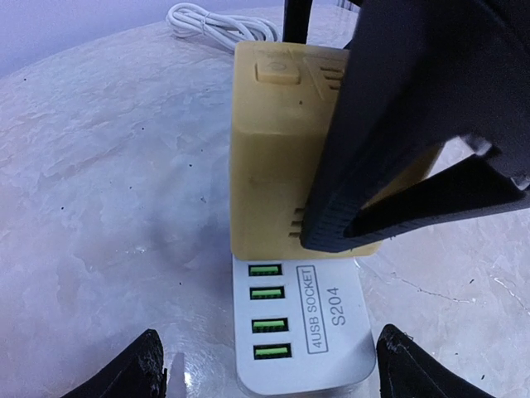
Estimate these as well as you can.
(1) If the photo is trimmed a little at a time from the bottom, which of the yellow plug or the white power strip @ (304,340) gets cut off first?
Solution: the white power strip
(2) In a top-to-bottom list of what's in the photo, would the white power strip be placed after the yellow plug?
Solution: yes
